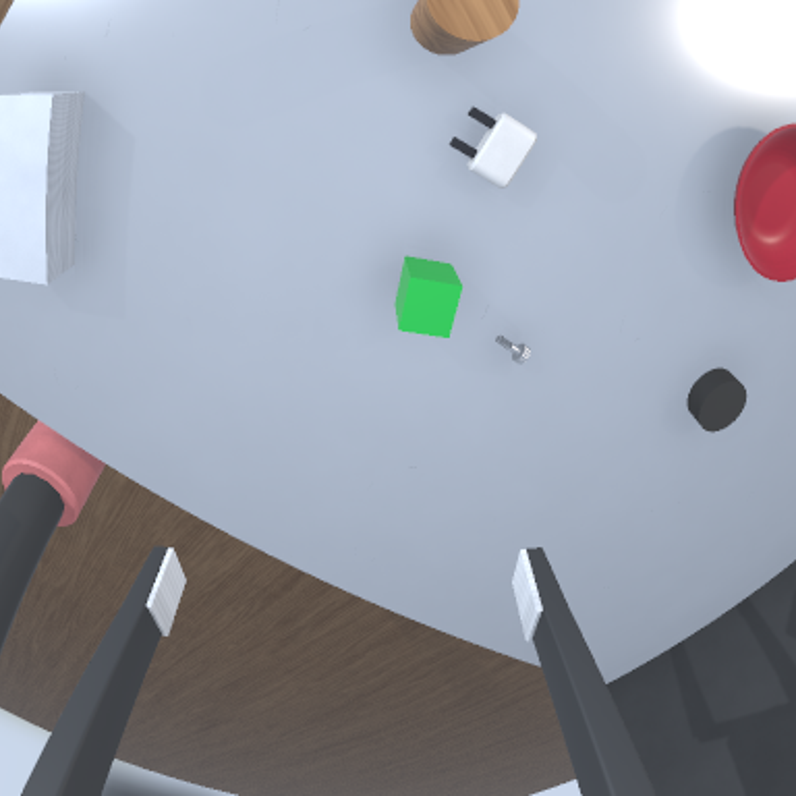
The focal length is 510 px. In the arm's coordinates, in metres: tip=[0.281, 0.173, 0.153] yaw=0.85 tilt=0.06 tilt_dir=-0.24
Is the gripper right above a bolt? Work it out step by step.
Bolt: at (515, 349)
Where the gripper would land: (355, 260)
Error right in the image ≈ 0.111 m
Error up in the image ≈ -0.062 m
Image right, in the arm's axes = (cos(yaw), sin(yaw)) = (cos(0.85), sin(0.85)) = (0.660, 0.751)
Image up, in the arm's axes = (-sin(yaw), cos(yaw)) = (-0.751, 0.660)
Move = error right × image right + error up × image up = 0.111 × (0.660, 0.751) + (-0.062) × (-0.751, 0.660) = (0.120, 0.042) m
New position = tip + move = (0.281, 0.173) + (0.120, 0.042) = (0.401, 0.215) m
Distance to move = √(0.120² + 0.042²) = 0.127 m
Lined up (within 0.02 m)? 0.127 ≥ 0.02, so no
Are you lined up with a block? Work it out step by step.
Block: at (428, 297)
Where the gripper would land: (355, 260)
Error right in the image ≈ 0.043 m
Error up in the image ≈ -0.011 m
Image right, in the arm's axes = (cos(yaw), sin(yaw)) = (cos(0.85), sin(0.85)) = (0.660, 0.751)
Image up, in the arm's axes = (-sin(yaw), cos(yaw)) = (-0.751, 0.660)
Move = error right × image right + error up × image up = 0.043 × (0.660, 0.751) + (-0.011) × (-0.751, 0.660) = (0.037, 0.025) m
New position = tip + move = (0.281, 0.173) + (0.037, 0.025) = (0.318, 0.198) m
Distance to move = √(0.037² + 0.025²) = 0.045 m
Lined up (within 0.02 m)? 0.045 ≥ 0.02, so no
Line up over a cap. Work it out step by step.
Cap: at (716, 399)
Where the gripper would land: (355, 260)
Error right in the image ≈ 0.299 m
Error up in the image ≈ -0.102 m
Image right, in the arm's axes = (cos(yaw), sin(yaw)) = (cos(0.85), sin(0.85)) = (0.660, 0.751)
Image up, in the arm's axes = (-sin(yaw), cos(yaw)) = (-0.751, 0.660)
Move = error right × image right + error up × image up = 0.299 × (0.660, 0.751) + (-0.102) × (-0.751, 0.660) = (0.274, 0.157) m
New position = tip + move = (0.281, 0.173) + (0.274, 0.157) = (0.555, 0.330) m
Distance to move = √(0.274² + 0.157²) = 0.316 m
Already lined up (within 0.02 m)? 0.316 ≥ 0.02, so no
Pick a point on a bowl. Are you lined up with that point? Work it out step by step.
Bowl: at (788, 202)
Where the gripper would land: (355, 260)
Error right in the image ≈ 0.335 m
Error up in the image ≈ 0.070 m
Image right, in the arm's axes = (cos(yaw), sin(yaw)) = (cos(0.85), sin(0.85)) = (0.660, 0.751)
Image up, in the arm's axes = (-sin(yaw), cos(yaw)) = (-0.751, 0.660)
Move = error right × image right + error up × image up = 0.335 × (0.660, 0.751) + 0.070 × (-0.751, 0.660) = (0.169, 0.298) m
New position = tip + move = (0.281, 0.173) + (0.169, 0.298) = (0.450, 0.471) m
Distance to move = √(0.169² + 0.298²) = 0.343 m
Lined up (within 0.02 m)? 0.343 ≥ 0.02, so no
